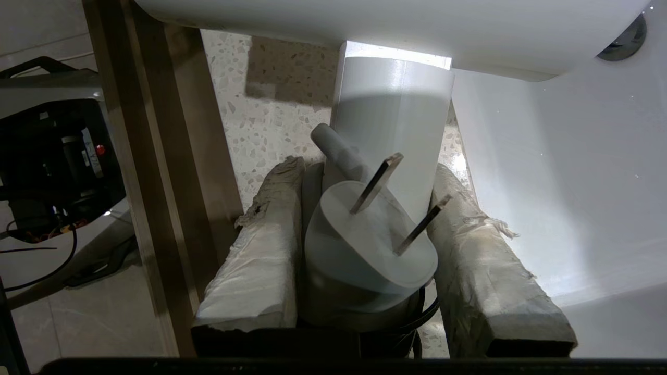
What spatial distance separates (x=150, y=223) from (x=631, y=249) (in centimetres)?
68.4

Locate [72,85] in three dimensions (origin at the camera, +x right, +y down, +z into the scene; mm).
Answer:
(-604, -238, 761)

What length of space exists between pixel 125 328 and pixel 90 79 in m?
0.767

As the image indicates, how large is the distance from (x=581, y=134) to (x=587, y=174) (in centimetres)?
3.9

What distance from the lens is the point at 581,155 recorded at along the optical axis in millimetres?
317

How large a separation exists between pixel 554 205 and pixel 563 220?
1.6 centimetres

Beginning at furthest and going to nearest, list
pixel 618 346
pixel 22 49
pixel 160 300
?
pixel 22 49, pixel 160 300, pixel 618 346

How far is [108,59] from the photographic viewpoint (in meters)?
0.621

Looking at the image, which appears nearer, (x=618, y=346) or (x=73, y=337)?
(x=618, y=346)

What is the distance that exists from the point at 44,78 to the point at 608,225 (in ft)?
3.550

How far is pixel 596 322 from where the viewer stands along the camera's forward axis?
28.2 cm

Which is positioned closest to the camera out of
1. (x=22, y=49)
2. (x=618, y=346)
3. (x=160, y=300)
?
(x=618, y=346)

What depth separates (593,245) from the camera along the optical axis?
313 mm

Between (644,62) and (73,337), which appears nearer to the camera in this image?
(644,62)

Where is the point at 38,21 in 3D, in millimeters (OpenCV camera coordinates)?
(-911, -515, 1021)

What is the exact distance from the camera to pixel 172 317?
60.2cm

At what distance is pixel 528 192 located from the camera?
32.6 centimetres

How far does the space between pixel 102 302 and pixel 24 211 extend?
36.8cm

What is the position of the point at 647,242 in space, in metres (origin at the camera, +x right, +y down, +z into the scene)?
(0.295, 0.051, 0.308)

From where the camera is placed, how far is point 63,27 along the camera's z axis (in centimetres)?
101.9

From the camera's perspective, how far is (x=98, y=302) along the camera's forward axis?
105.3 cm

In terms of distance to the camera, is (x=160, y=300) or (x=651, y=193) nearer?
(x=651, y=193)

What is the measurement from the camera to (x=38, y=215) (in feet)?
2.795
